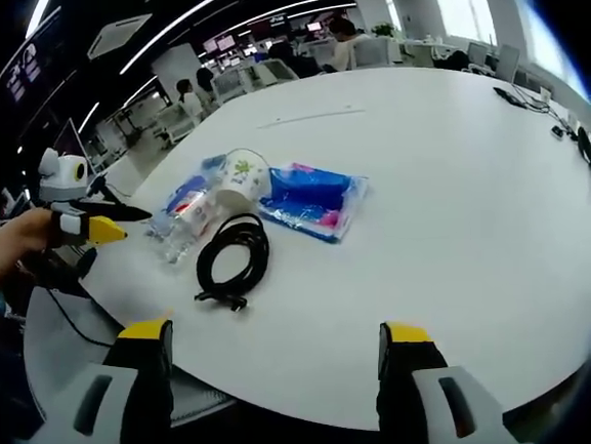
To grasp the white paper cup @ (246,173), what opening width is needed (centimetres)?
7.1
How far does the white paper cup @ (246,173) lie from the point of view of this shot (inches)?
12.3
